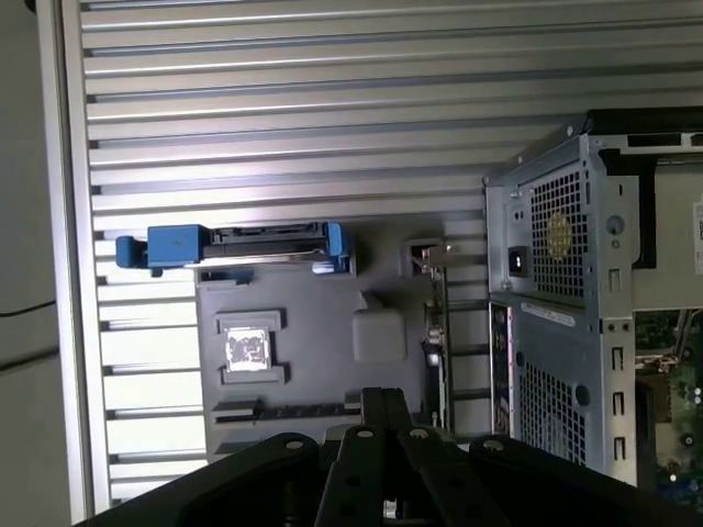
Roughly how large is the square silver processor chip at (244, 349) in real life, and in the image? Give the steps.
Physical span ~ 3.7 cm
Edge pixels: (225, 349), (269, 349)
Span in the image = 269 - 225 = 44 px
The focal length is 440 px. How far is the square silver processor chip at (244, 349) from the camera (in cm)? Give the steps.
Depth = focal length * physical span / span in the image = 440 * 3.7 / 44 = 37.0 cm
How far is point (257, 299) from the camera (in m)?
0.37
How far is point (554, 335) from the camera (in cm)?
25.4
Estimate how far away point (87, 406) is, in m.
0.39
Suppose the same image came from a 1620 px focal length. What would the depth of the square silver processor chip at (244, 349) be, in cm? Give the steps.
Depth = focal length * physical span / span in the image = 1620 * 3.7 / 44 = 136.2 cm
